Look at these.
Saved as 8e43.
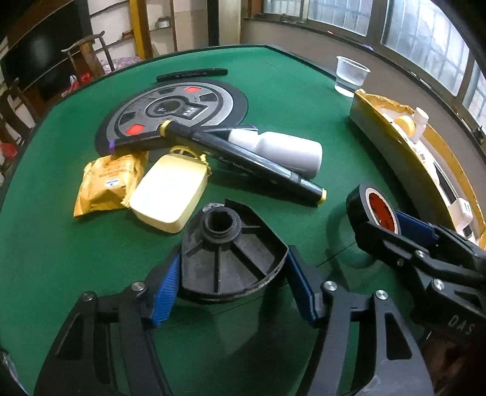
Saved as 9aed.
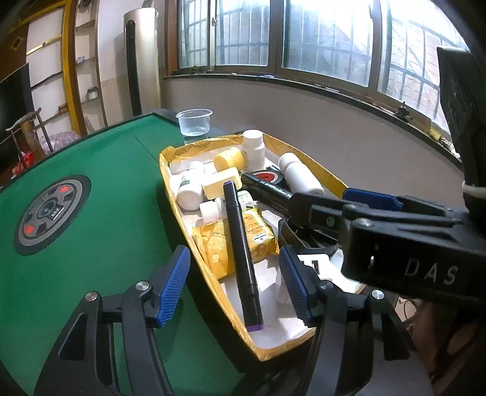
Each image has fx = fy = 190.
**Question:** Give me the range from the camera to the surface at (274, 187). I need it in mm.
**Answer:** 192

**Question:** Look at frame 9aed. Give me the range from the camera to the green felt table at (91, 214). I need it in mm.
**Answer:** 230

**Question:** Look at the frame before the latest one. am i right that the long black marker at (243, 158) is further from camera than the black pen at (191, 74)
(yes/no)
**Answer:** No.

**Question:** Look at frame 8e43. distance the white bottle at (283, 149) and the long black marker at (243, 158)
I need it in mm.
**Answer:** 33

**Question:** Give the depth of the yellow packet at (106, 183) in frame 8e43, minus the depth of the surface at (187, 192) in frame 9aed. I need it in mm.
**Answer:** -93

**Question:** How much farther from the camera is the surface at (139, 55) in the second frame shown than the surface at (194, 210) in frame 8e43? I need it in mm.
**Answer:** 1050

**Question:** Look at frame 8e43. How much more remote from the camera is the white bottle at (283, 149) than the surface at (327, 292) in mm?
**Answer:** 70

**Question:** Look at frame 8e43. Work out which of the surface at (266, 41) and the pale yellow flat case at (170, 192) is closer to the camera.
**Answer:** pale yellow flat case at (170, 192)

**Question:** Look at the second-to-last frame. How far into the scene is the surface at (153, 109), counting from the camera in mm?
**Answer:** 228

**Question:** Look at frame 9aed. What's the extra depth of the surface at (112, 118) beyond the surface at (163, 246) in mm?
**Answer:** 1428

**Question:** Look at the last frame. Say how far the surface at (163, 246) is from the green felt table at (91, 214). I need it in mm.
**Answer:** 148

